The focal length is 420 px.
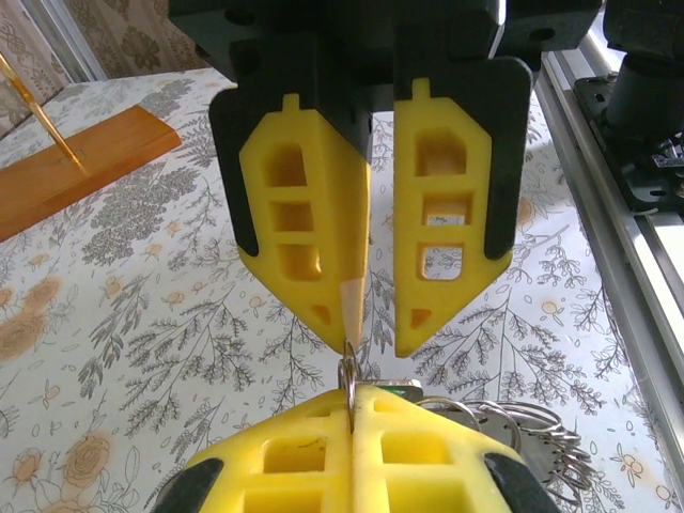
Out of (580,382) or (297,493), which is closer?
(297,493)

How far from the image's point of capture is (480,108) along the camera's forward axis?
80mm

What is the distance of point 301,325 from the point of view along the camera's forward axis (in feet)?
0.941

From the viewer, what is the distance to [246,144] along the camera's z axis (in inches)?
3.70

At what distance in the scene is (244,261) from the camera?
10.4cm

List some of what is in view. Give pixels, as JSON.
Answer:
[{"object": "small wire ring", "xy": [350, 376]}]

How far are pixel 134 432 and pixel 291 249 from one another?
21.9 centimetres

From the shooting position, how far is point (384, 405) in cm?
8.2

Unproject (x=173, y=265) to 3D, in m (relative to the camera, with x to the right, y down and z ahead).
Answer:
(-0.145, 0.007, 0.349)

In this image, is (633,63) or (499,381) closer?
(499,381)

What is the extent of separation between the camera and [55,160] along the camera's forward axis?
1.559 feet

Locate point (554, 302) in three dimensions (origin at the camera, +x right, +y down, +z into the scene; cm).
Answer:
(13.5, 3.0, 26.8)

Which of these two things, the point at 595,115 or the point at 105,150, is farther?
the point at 105,150

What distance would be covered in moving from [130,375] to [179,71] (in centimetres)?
60.4

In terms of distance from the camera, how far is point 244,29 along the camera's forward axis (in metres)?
0.094

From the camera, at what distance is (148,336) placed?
0.992 feet

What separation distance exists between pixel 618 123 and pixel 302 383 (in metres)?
0.330

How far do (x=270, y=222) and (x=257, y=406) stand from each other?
18.6 centimetres
